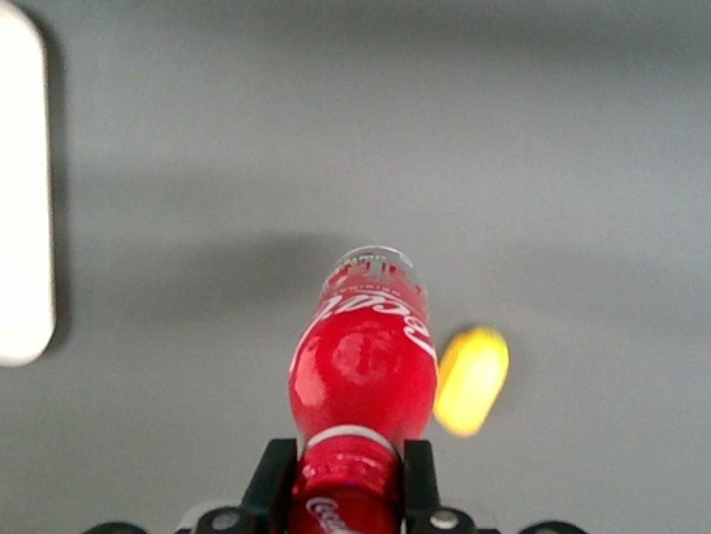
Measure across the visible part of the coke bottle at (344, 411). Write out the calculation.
Actual span ≈ 4.4 cm
Edge pixels: (291, 411), (431, 411)
Apparent span = 431 − 291 = 140 px
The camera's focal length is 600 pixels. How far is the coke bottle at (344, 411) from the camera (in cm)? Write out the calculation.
Depth = focal length × actual span ÷ apparent span = 600 × 4.4 ÷ 140 = 18.9 cm
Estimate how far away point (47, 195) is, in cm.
43.8
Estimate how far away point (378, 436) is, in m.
0.147
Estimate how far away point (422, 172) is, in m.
0.442
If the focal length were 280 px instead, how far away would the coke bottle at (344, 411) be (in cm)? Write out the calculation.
Depth = focal length × actual span ÷ apparent span = 280 × 4.4 ÷ 140 = 8.8 cm
